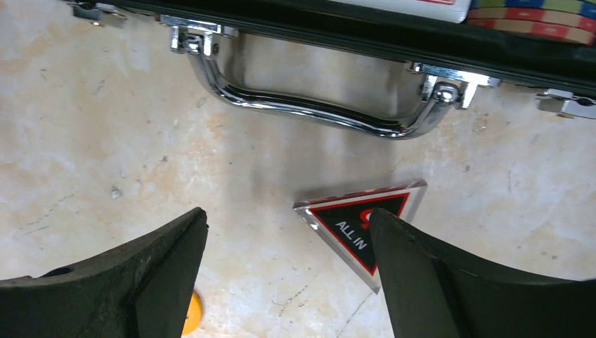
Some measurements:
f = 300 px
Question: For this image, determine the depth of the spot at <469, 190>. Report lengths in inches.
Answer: about 6.2 inches

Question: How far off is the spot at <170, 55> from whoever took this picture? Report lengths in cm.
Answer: about 16.0 centimeters

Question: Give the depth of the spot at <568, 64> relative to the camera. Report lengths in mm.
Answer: about 100 millimeters

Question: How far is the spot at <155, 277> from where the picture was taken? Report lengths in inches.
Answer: about 3.7 inches

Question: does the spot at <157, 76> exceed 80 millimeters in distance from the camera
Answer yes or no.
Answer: yes

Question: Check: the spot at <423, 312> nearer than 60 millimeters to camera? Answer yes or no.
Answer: no

